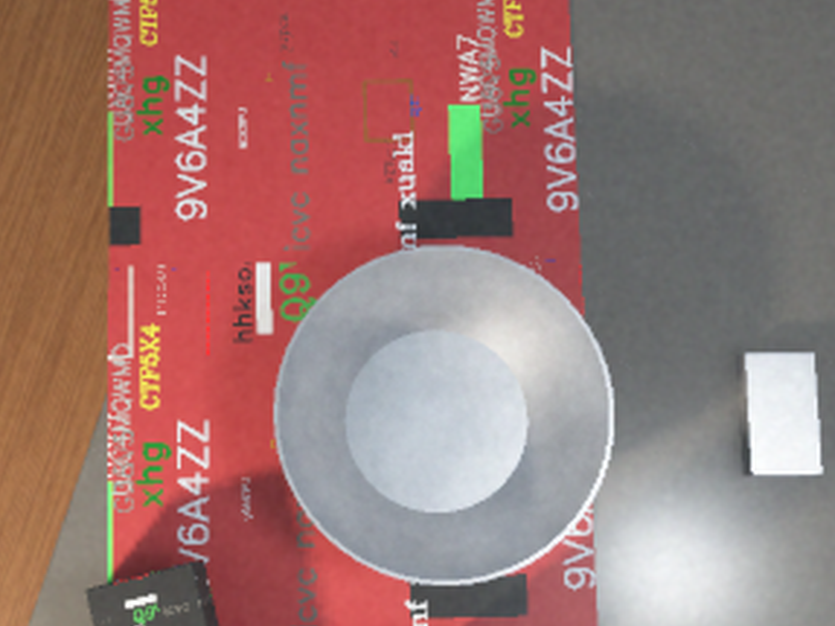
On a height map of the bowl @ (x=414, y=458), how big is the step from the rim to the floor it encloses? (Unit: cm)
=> 7.1 centimeters
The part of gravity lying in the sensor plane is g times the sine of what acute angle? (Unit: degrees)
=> 10°
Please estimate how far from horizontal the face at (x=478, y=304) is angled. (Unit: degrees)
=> 56°
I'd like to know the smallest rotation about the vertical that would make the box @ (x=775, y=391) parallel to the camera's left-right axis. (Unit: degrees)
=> 89°
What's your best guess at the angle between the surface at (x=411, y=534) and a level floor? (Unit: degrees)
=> 55°
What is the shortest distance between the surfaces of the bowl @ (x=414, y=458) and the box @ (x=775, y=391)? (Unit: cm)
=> 12.0 centimeters
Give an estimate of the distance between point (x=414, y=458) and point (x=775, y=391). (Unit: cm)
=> 25.7 centimeters
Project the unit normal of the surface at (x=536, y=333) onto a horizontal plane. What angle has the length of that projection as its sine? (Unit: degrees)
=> 57°
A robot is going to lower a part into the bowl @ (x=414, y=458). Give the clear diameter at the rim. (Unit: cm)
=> 21.6 centimeters
